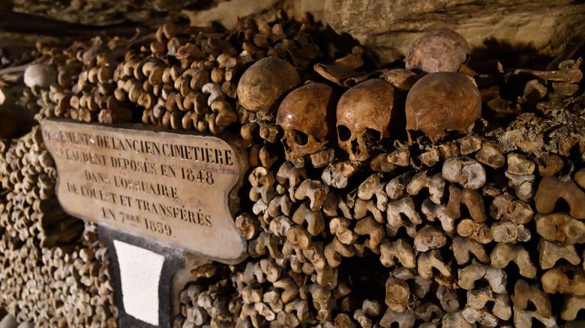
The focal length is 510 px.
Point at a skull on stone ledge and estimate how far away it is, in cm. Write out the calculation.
Position in the image: (307, 119)
Edges: (291, 159), (320, 83)
Size in the image = √((320 − 291)² + (159 − 83)²) = 81 px
Real size ≈ 15.5 cm
Depth = focal length × real size / size in the image = 510 × 15.5 / 81 = 97.6 cm
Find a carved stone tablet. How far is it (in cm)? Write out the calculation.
Position in the image: (151, 184)
Edges: (46, 147), (234, 213)
Size in the image = √((234 − 46)² + (213 − 147)²) = 199 px
Real size ≈ 48.3 cm
Depth = focal length × real size / size in the image = 510 × 48.3 / 199 = 123.8 cm
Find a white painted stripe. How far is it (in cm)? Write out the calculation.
Position in the image: (139, 281)
Edges: (133, 245), (148, 323)
Size in the image = √((148 − 133)² + (323 − 245)²) = 79 px
Real size ≈ 21.3 cm
Depth = focal length × real size / size in the image = 510 × 21.3 / 79 = 137.5 cm
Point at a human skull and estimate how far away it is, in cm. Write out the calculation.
Position in the image: (365, 116)
Edges: (349, 159), (382, 80)
Size in the image = √((382 − 349)² + (159 − 80)²) = 86 px
Real size ≈ 15.1 cm
Depth = focal length × real size / size in the image = 510 × 15.1 / 86 = 89.5 cm
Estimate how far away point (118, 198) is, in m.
1.349
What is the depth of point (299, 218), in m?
1.015
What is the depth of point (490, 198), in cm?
84.3
